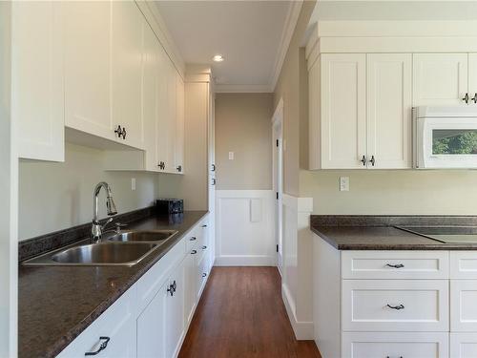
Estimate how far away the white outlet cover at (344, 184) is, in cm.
216.6
